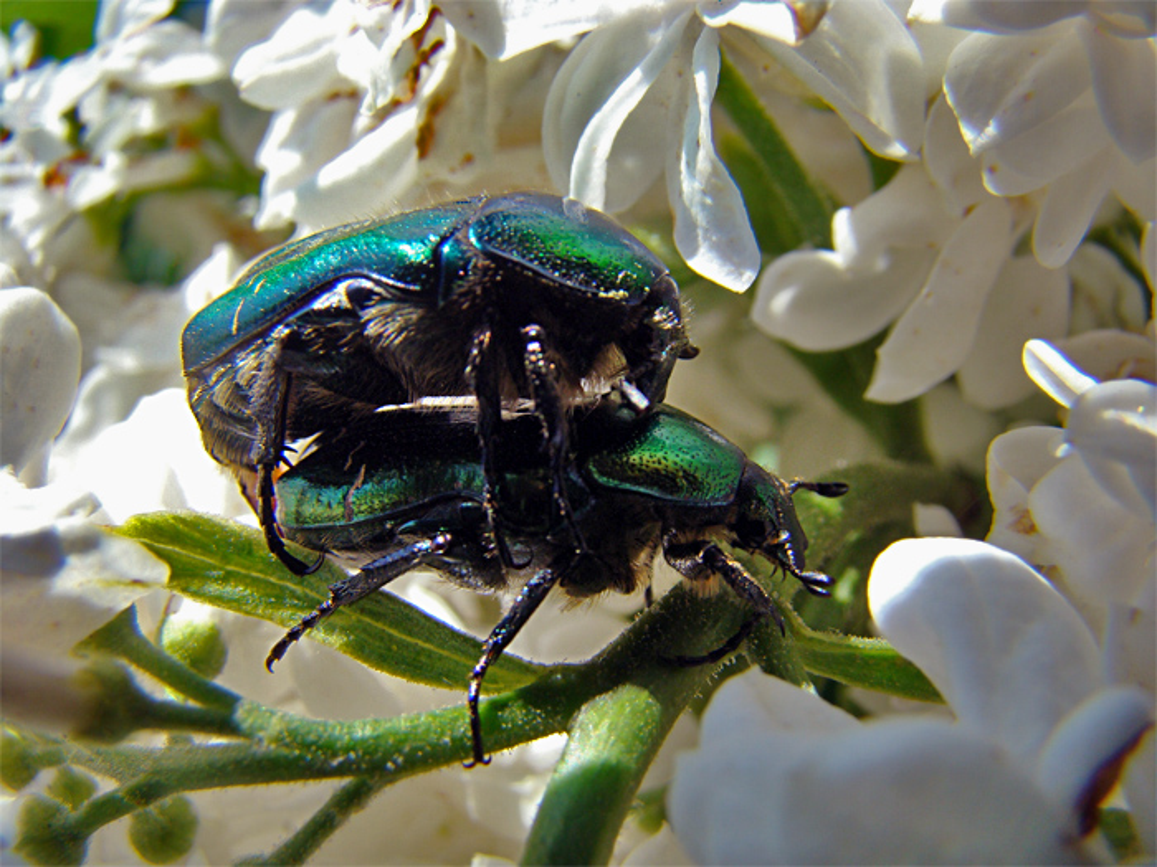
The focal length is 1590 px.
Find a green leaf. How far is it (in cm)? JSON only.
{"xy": [291, 598], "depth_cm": 5.4}
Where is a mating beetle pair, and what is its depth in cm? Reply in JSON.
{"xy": [480, 461], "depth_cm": 5.3}
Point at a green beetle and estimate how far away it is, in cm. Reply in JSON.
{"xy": [614, 506], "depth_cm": 5.3}
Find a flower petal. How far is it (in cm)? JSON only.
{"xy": [847, 788], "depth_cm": 4.1}
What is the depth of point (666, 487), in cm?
5.3
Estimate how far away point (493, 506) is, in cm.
5.1
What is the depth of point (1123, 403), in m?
0.050
